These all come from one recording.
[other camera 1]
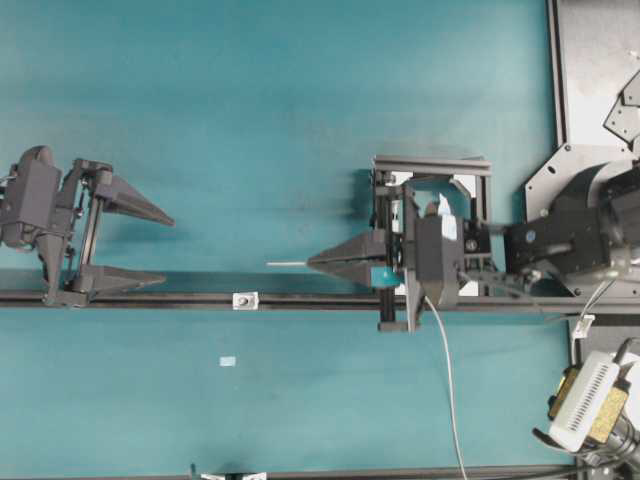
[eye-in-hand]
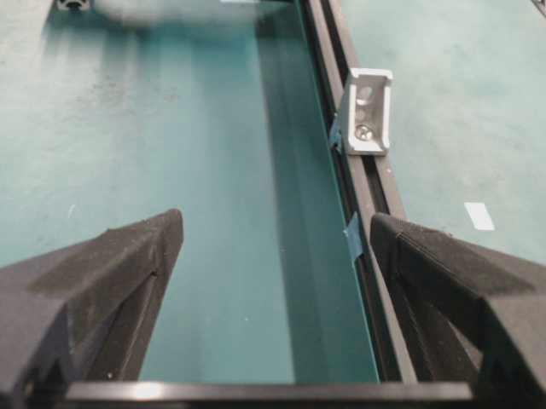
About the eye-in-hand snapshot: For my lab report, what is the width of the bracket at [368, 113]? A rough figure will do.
I'd put it at 2 centimetres.
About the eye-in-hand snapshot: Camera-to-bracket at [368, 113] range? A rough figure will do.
Roughly 25 centimetres.
